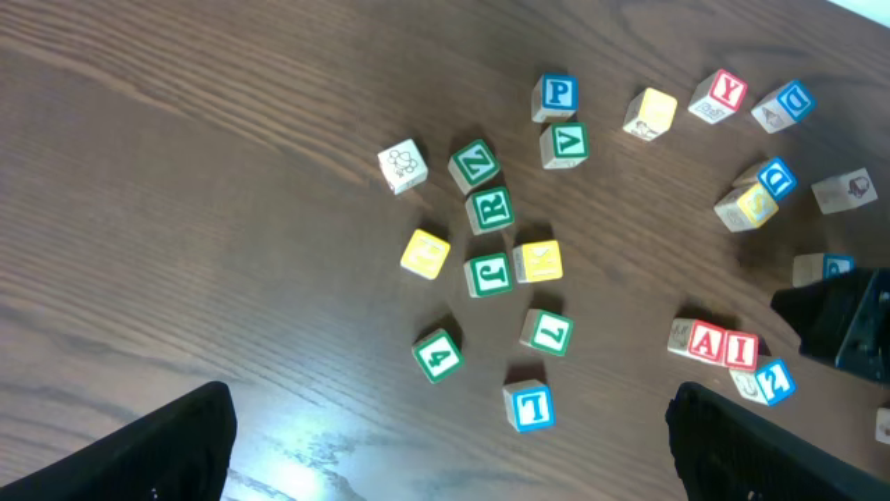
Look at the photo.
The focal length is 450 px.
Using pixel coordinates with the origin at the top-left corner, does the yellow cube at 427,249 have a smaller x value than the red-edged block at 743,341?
Yes
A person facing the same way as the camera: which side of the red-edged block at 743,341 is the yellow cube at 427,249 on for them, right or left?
Left
